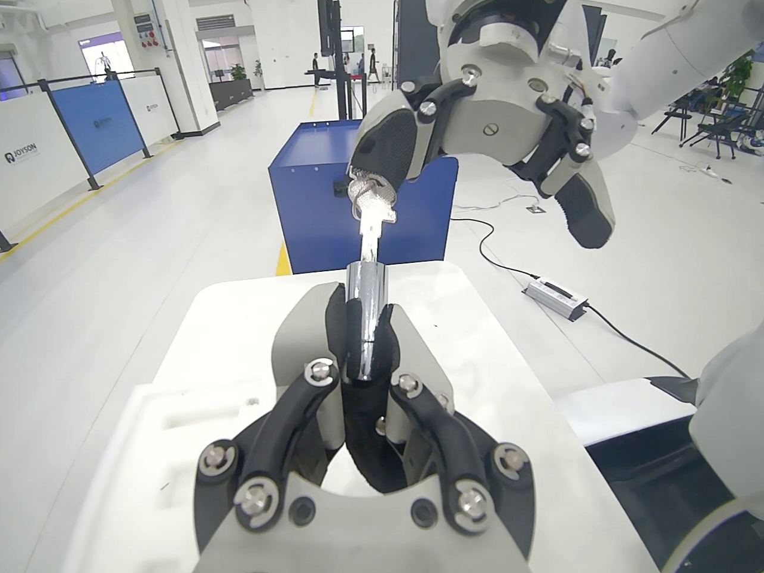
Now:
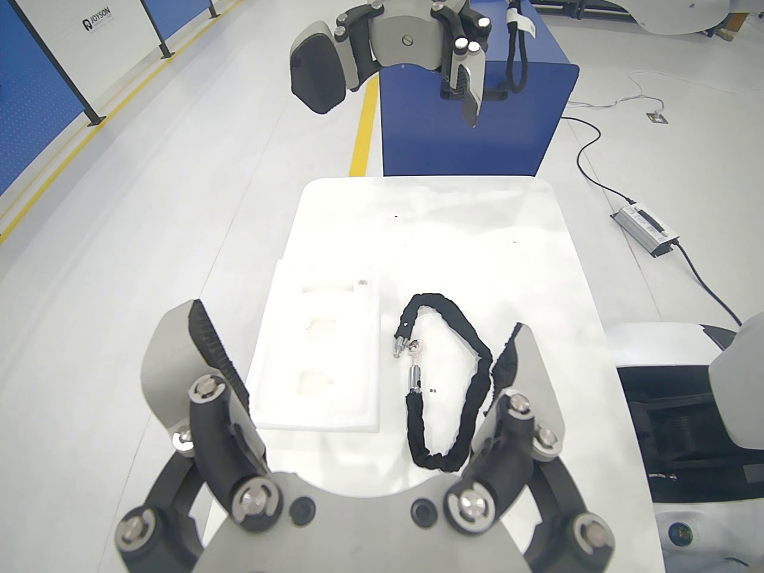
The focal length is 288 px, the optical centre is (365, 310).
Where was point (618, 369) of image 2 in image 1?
[587, 447]
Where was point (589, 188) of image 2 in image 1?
[497, 271]
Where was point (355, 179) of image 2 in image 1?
[260, 279]
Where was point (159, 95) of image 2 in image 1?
[80, 222]
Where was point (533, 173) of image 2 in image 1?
[441, 258]
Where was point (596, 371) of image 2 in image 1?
[572, 469]
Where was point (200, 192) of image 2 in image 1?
[107, 313]
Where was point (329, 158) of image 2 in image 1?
[254, 269]
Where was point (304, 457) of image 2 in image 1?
out of view
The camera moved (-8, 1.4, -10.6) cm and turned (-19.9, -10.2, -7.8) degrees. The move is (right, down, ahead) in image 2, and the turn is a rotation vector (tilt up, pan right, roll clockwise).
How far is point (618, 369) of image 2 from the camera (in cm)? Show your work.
Match in image 1: (587, 447)
Lens distortion: too large to triangulate
Depth by eye ≈ 67.0 cm
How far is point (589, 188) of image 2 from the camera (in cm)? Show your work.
Match in image 1: (497, 271)
Lens distortion: too large to triangulate
Depth by eye ≈ 151.0 cm
